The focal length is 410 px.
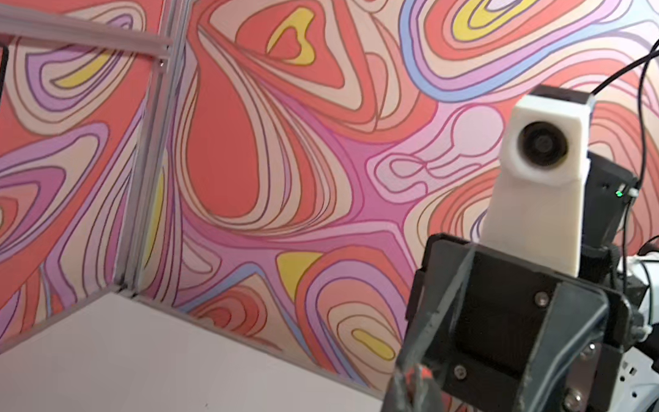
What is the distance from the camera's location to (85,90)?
2.336 ft

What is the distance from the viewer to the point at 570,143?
0.159 meters

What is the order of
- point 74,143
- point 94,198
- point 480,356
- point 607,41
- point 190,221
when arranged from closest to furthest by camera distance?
point 480,356
point 607,41
point 74,143
point 94,198
point 190,221

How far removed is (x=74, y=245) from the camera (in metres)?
0.809

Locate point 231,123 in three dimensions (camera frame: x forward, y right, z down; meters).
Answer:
(0.814, -0.177, -0.149)

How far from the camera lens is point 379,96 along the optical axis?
2.339 feet

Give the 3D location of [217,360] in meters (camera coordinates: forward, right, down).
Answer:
(0.771, -0.178, 0.242)

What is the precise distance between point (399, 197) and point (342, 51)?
0.266 m

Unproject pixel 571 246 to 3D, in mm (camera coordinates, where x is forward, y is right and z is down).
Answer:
(177, 114, 18)

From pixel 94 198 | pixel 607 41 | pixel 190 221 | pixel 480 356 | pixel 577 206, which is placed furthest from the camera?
pixel 190 221

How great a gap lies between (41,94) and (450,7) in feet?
2.039

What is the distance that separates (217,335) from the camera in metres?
0.830

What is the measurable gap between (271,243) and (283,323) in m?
0.155

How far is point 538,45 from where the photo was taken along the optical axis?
0.607m

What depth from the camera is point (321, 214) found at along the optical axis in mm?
797

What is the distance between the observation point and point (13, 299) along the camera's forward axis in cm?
73.4

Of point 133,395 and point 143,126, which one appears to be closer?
point 133,395

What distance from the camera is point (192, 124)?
33.09 inches

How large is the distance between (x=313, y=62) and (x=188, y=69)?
0.246 m

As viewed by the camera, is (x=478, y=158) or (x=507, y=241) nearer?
(x=507, y=241)

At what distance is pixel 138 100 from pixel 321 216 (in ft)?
1.274

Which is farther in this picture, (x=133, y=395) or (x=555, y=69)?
(x=133, y=395)

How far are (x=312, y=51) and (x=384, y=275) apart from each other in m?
0.410
